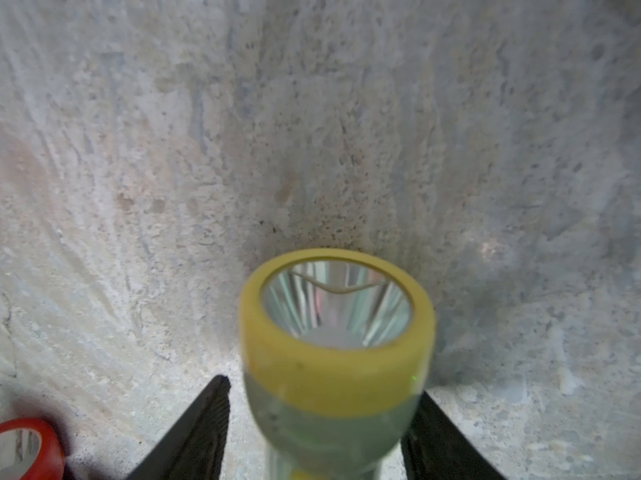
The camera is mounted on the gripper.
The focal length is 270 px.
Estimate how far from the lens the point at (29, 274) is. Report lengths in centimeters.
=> approx. 11.0 centimetres
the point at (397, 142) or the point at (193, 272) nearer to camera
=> the point at (397, 142)
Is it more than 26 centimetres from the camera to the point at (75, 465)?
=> no
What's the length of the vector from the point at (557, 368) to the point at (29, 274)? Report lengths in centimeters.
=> approx. 20.5 centimetres
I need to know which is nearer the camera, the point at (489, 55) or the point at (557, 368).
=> the point at (489, 55)
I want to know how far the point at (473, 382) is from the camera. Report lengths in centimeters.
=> approx. 9.8 centimetres
